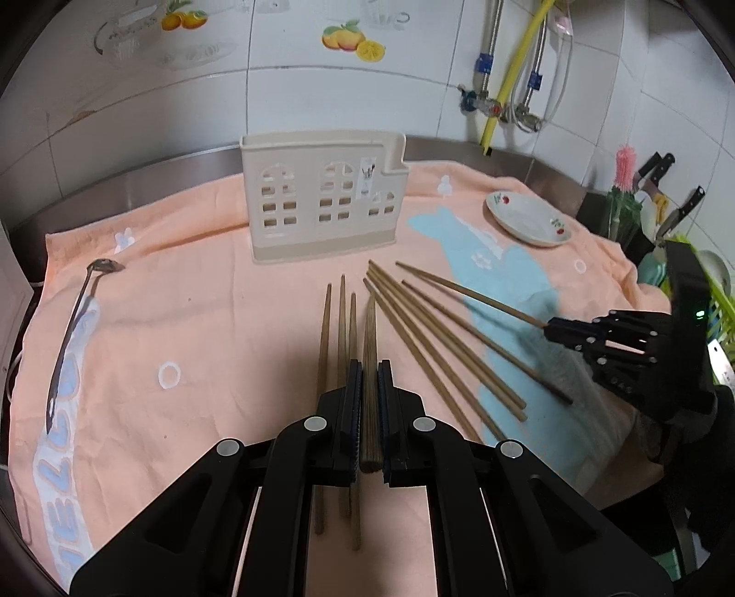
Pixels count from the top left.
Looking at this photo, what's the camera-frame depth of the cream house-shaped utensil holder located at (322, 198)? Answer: 29.0cm
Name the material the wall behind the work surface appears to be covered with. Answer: Glossy ceramic tiles
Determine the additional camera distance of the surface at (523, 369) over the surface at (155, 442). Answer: 10.2cm
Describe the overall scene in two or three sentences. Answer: A peach-coloured cloth with light blue patterns covers a work surface in what looks like a kitchen, with several chopsticks, a ladle, a plate and a pale perforated holder on it. A black gripper in the foreground has a chopstick between its jaws, and a second black gripper reaches in from the right, also holding a chopstick. Behind them are white tiles with fruit decorations, some pipes and a group of knives.
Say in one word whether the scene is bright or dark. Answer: Bright
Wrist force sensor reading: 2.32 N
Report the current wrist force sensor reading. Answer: The wrist force sensor reads 2.32 N.
